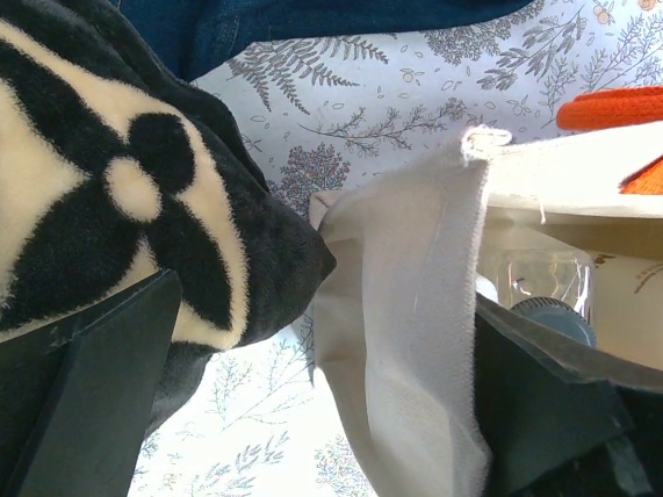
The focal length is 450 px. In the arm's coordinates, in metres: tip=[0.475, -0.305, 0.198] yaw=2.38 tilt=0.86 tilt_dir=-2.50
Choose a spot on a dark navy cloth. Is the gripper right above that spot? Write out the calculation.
Dark navy cloth: at (217, 17)
Where the gripper would land: (278, 261)
Gap right in the picture ~ -0.027 m
Gap up in the picture ~ 0.131 m
Picture right, in the arm's axes = (cos(yaw), sin(yaw)) = (cos(2.38), sin(2.38)) = (-0.724, 0.690)
Picture up, in the arm's axes = (-sin(yaw), cos(yaw)) = (-0.690, -0.724)
Move = gap right * picture right + gap up * picture up = -0.027 * (-0.724, 0.690) + 0.131 * (-0.690, -0.724) = (-0.071, -0.113) m
Goal = tip + move = (0.475, -0.305) + (-0.071, -0.113) = (0.404, -0.418) m
Length of the move = sqrt((-0.071)**2 + (-0.113)**2) = 0.133 m
Lined up (within 0.02 m)? 0.133 >= 0.02, so no
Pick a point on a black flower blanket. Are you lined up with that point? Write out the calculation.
Black flower blanket: at (91, 172)
Where the gripper would land: (278, 261)
Gap right in the picture ~ -0.067 m
Gap up in the picture ~ 0.036 m
Picture right, in the arm's axes = (cos(yaw), sin(yaw)) = (cos(2.38), sin(2.38)) = (-0.724, 0.690)
Picture up, in the arm's axes = (-sin(yaw), cos(yaw)) = (-0.690, -0.724)
Move = gap right * picture right + gap up * picture up = -0.067 * (-0.724, 0.690) + 0.036 * (-0.690, -0.724) = (0.024, -0.072) m
Goal = tip + move = (0.475, -0.305) + (0.024, -0.072) = (0.499, -0.377) m
Length of the move = sqrt(0.024**2 + (-0.072)**2) = 0.076 m
Lined up (within 0.02 m)? 0.076 >= 0.02, so no
